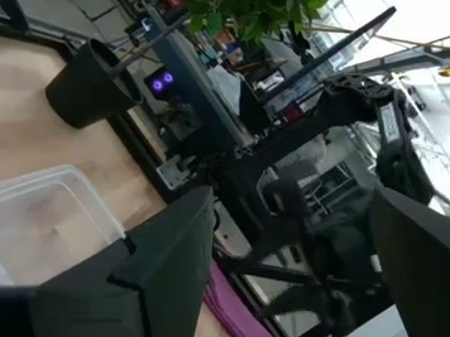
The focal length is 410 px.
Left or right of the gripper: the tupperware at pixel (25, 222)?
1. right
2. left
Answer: 2
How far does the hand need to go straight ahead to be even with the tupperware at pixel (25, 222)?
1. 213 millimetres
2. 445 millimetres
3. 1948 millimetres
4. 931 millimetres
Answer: 1
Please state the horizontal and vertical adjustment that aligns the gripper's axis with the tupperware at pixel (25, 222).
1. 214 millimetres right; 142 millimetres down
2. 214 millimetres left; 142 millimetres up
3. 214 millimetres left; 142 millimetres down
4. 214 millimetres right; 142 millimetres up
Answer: 3
